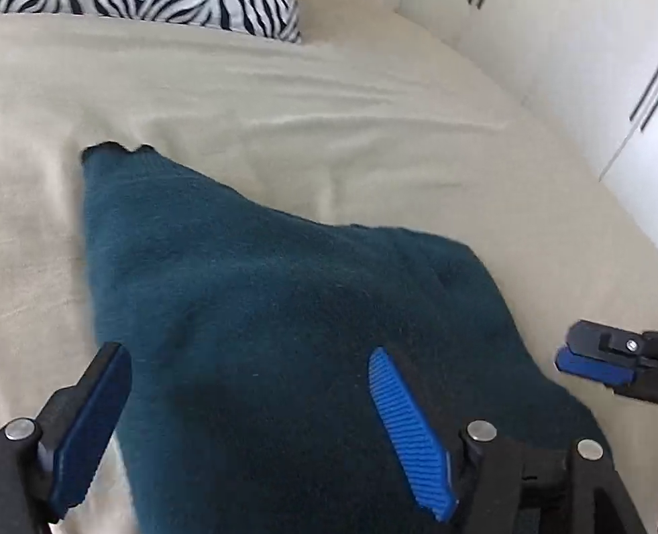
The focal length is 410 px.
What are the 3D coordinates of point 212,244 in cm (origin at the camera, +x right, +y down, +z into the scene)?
(-5.7, -1.1, 19.4)

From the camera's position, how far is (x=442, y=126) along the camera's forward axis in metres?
0.57

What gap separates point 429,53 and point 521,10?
1.07 meters

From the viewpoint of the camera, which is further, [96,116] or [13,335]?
[96,116]

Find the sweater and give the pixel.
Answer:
(282, 344)

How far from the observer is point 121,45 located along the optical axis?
38.6 centimetres

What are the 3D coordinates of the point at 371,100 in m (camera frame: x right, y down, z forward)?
(0.065, -0.228, 0.536)

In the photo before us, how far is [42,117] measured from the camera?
0.26m

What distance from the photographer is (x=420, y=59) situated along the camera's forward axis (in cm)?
85.3

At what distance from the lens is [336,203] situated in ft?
1.11

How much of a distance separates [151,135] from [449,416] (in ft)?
1.01

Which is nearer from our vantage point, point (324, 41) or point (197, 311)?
point (197, 311)

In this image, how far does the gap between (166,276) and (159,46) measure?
0.39 m

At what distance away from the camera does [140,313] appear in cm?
16.1

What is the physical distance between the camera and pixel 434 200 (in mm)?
411

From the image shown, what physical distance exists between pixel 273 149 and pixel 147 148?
13.4 cm

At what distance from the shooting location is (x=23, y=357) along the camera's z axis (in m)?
0.15
